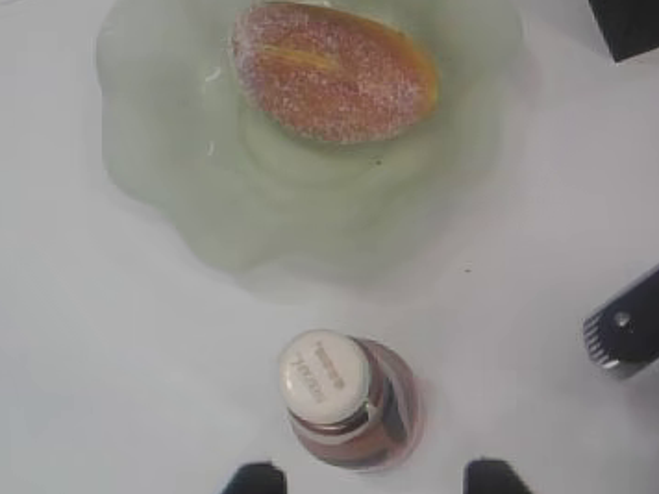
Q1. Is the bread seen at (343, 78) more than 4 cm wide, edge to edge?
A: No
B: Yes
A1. B

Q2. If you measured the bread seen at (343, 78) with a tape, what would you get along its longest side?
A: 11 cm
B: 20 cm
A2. A

